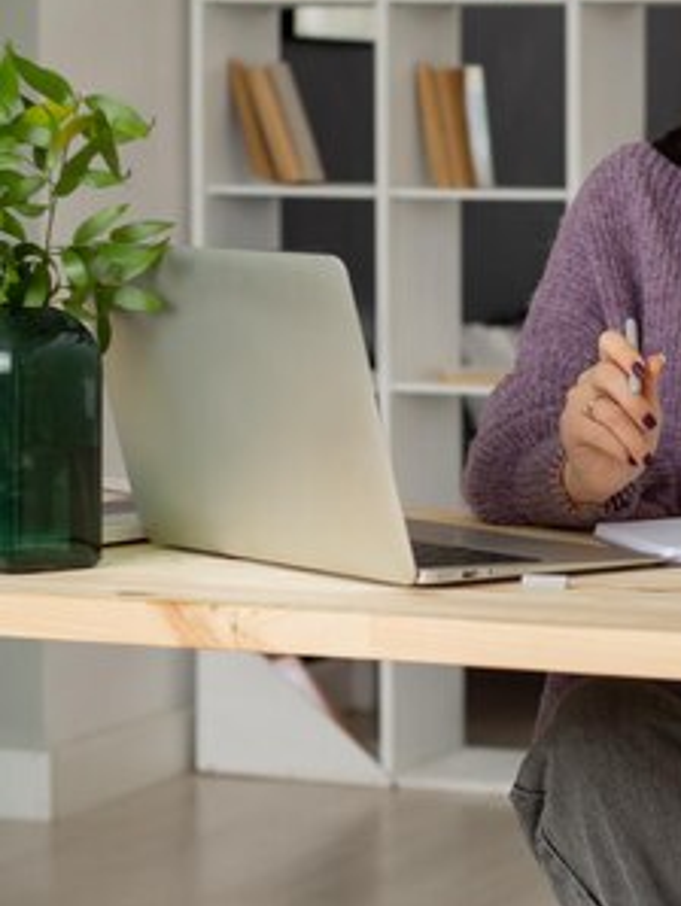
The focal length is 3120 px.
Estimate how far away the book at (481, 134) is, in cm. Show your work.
Opposite edges: (473, 63), (484, 189)
Real span ≈ 20.2 cm
Span in the image = √((484 − 473)² + (189 − 63)²) = 126 px
Depth = focal length × real span / span in the image = 3120 × 20.2 / 126 = 500.2 cm
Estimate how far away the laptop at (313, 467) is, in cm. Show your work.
Opposite edges: (129, 484), (645, 563)
Real span ≈ 33.9 cm
Span in the image = √((645 − 129)² + (563 − 484)²) = 522 px
Depth = focal length × real span / span in the image = 3120 × 33.9 / 522 = 202.6 cm
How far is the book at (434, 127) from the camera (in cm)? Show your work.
Opposite edges: (426, 63), (443, 190)
Real span ≈ 20.5 cm
Span in the image = √((443 − 426)² + (190 − 63)²) = 128 px
Depth = focal length × real span / span in the image = 3120 × 20.5 / 128 = 499.7 cm
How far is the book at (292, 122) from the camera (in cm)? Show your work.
Opposite edges: (274, 61), (318, 184)
Real span ≈ 21.3 cm
Span in the image = √((318 − 274)² + (184 − 61)²) = 131 px
Depth = focal length × real span / span in the image = 3120 × 21.3 / 131 = 507.3 cm
